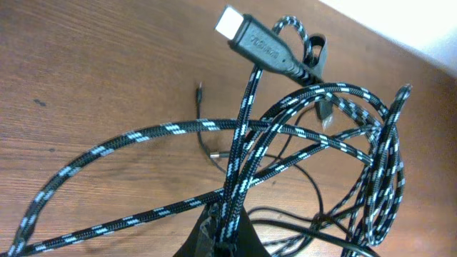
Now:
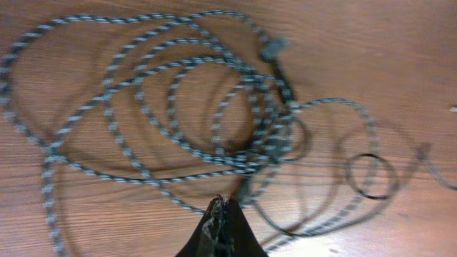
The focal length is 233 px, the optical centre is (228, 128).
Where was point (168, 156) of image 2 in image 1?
[145, 150]
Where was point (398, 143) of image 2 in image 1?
[322, 164]
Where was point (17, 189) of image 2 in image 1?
[30, 158]
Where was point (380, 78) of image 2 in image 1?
[308, 115]
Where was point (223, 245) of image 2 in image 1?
on the gripper
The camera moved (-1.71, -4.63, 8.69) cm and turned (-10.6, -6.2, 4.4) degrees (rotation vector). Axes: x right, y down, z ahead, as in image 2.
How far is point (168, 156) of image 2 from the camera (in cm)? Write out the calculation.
Same point in image 1: (145, 150)
Lens distortion: small
Corrected for the turn = (145, 150) rotated by (10.6, 6.2, -4.4) degrees = (173, 112)
Shift in y = 112 - 156 = -44 px
Pixels from centre = 112 - 128 = -16 px
Depth = (focal length · move down - pixels from centre · move ahead) / shift = (233 · (-4.63) - (-16) · 8.69) / (-44) = (-1078.79 - (-139.04)) / (-44) = -939.75 / (-44) = 21.4 cm
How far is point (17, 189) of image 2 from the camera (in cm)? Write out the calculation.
Same point in image 1: (30, 158)
Lens distortion: small
Corrected for the turn = (30, 158) rotated by (10.6, 6.2, -4.4) degrees = (73, 127)
Shift in y = 127 - 189 = -62 px
Pixels from centre = 127 - 128 = -1 px
Depth = (focal length · move down - pixels from centre · move ahead) / shift = (233 · (-4.63) - (-1) · 8.69) / (-62) = (-1078.79 - (-8.69)) / (-62) = -1070.1 / (-62) = 17.3 cm
